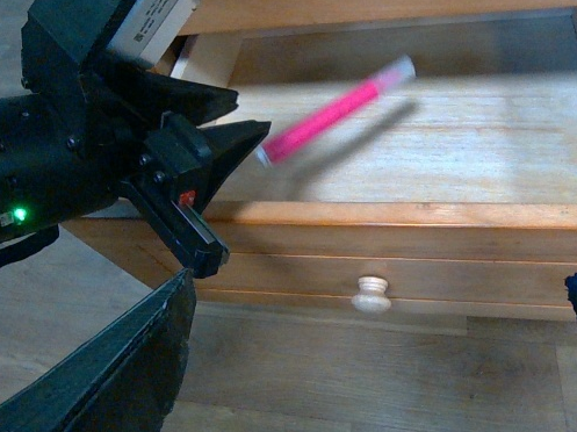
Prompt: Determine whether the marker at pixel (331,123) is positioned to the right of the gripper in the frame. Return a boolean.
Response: False

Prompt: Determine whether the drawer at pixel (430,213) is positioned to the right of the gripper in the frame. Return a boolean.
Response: True

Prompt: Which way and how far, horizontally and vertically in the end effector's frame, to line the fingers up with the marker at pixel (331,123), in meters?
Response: left by 0.013 / down by 0.069

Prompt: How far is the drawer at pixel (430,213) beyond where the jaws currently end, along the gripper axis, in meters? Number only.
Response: 0.114

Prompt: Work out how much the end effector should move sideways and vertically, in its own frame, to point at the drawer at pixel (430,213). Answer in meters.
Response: right by 0.038 / down by 0.060

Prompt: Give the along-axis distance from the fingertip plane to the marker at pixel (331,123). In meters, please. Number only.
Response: 0.244

